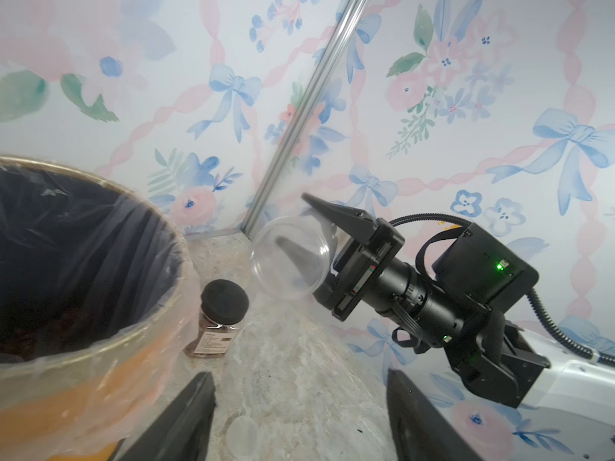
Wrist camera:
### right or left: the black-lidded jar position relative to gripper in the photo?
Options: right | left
left

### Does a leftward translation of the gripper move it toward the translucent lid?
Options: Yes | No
Yes

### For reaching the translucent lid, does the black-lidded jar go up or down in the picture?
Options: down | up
down

